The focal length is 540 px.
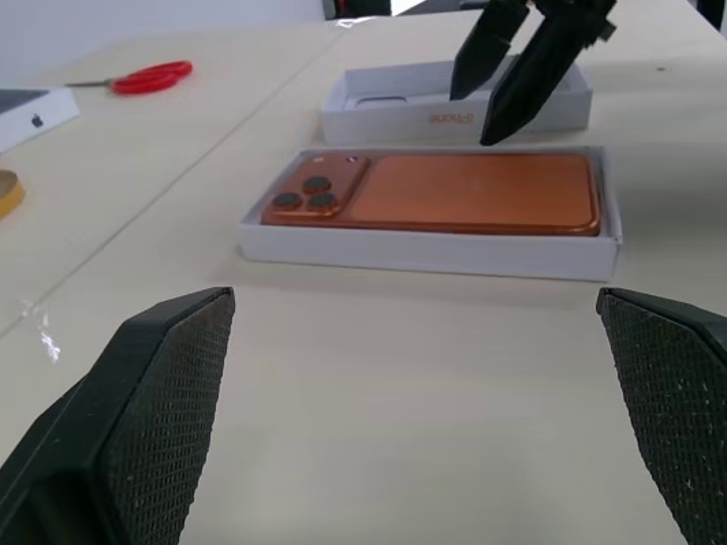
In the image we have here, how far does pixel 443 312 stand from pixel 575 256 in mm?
60

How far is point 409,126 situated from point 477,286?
173mm

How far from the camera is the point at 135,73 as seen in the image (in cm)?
61.0

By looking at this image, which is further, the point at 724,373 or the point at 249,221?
the point at 249,221

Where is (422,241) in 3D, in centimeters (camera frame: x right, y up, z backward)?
(2.7, 1.4, -24.0)

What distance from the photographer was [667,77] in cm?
40.7

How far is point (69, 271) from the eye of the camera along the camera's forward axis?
0.289 metres

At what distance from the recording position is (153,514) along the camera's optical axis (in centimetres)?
6.8

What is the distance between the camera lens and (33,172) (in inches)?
16.53

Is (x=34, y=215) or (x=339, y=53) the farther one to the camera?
(x=339, y=53)

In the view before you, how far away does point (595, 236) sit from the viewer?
224 mm

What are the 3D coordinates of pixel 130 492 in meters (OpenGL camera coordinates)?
(-0.027, -0.025, -0.062)

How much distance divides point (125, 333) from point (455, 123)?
0.317m

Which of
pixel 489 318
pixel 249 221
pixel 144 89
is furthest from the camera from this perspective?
pixel 144 89

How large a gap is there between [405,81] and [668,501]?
0.394 meters

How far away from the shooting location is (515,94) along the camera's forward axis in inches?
11.42

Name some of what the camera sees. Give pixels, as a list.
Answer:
- phone (476, 191)

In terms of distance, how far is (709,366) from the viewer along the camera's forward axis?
7.0 centimetres
